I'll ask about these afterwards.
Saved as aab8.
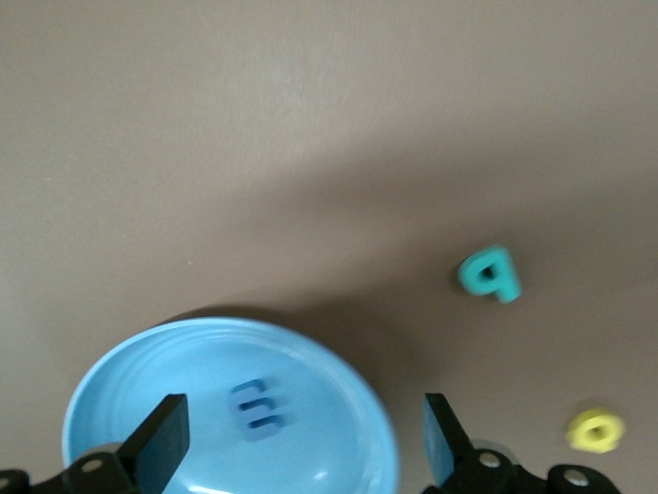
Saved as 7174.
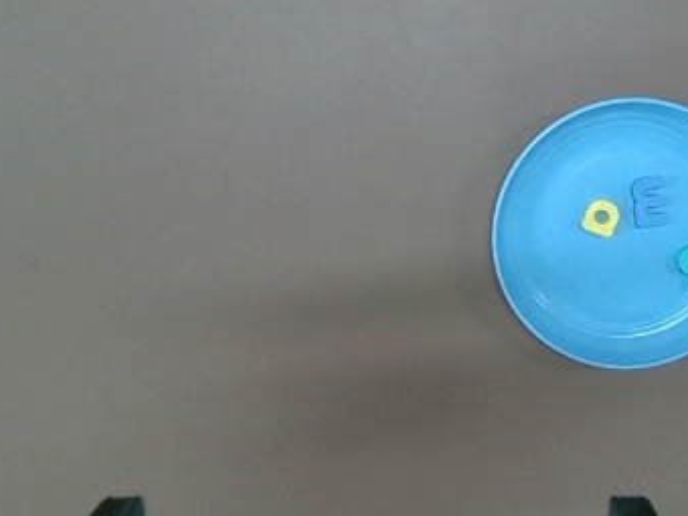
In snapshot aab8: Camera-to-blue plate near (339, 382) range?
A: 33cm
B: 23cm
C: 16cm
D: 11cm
B: 23cm
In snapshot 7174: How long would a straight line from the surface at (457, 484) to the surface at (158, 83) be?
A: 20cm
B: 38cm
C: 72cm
B: 38cm
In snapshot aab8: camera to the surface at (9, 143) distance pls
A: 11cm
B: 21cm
B: 21cm
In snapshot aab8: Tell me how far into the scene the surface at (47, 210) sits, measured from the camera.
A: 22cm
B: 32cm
A: 22cm
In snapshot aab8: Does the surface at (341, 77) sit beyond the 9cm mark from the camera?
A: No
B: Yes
B: Yes
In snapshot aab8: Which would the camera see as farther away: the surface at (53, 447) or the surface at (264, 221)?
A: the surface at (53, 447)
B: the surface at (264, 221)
A: the surface at (53, 447)
